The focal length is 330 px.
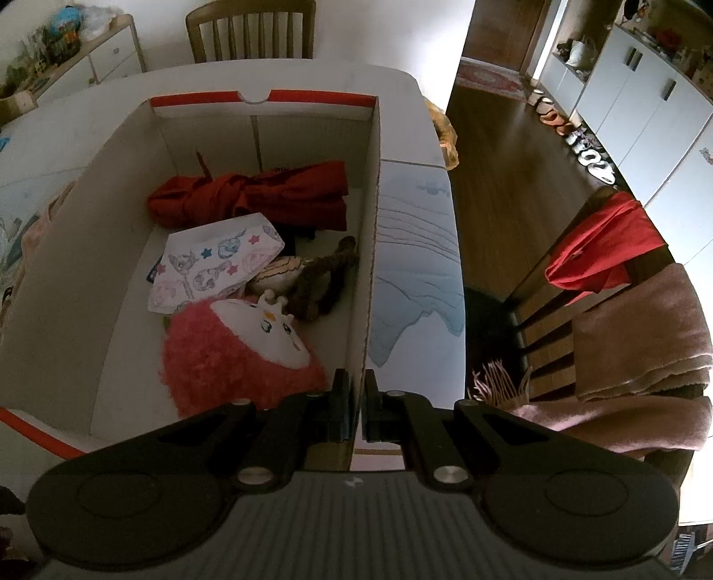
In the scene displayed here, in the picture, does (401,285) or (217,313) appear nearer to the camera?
(217,313)

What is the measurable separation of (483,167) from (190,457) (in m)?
1.697

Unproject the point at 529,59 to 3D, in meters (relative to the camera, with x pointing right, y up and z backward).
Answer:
(1.498, 2.027, -1.995)

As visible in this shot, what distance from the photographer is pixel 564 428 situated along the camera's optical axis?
0.380 metres

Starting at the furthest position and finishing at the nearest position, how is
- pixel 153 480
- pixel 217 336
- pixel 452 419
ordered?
pixel 217 336
pixel 452 419
pixel 153 480

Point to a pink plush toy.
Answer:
(232, 352)

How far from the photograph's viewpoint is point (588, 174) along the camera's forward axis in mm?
1576

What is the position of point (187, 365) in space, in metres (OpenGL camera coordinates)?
(-0.077, -0.032, -0.140)

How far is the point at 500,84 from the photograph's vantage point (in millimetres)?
1983

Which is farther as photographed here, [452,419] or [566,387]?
[566,387]

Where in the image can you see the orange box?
(369,232)

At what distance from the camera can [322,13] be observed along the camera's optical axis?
2.752ft

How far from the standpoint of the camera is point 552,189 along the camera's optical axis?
4.757ft

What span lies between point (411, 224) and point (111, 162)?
26.6 cm

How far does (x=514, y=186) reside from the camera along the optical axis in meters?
1.420

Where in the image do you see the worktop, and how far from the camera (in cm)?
[401,89], 42.4 cm

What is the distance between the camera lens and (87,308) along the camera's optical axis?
19.2 centimetres

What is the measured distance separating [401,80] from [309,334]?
0.432m

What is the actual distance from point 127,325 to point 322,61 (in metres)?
0.494

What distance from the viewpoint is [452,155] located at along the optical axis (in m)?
1.093
